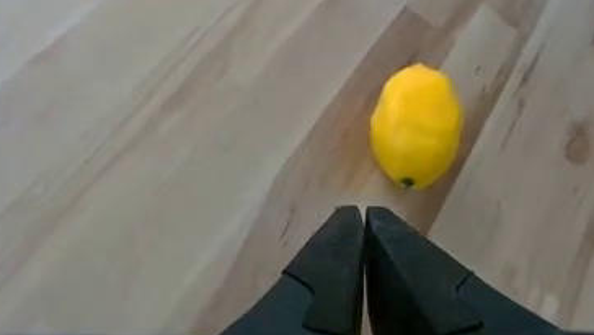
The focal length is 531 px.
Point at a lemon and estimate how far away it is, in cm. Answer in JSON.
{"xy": [415, 124], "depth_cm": 26.7}
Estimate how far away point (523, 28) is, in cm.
38.8
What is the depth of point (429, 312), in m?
0.064
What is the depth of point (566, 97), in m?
0.373
